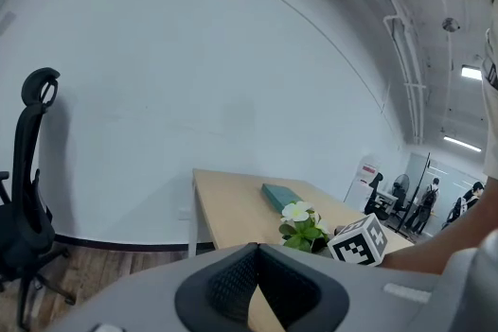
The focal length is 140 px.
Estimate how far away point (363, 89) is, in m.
1.340
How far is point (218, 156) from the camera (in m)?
0.888
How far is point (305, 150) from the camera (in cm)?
121.9
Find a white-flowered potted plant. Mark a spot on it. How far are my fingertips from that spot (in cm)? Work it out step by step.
Where the fingertips would meet: at (264, 243), depth: about 11.0 cm
White-flowered potted plant: at (303, 229), depth: about 26.1 cm
Forward = object depth - fingertip depth = 26.1 - 11.0 = 15.1 cm
Right of the fingertips: about 8.6 cm
Down from the fingertips: about 4.7 cm
Distance = sqrt(forward^2 + right^2 + down^2) = sqrt(15.1^2 + 8.6^2 + 4.7^2) = 18.0 cm
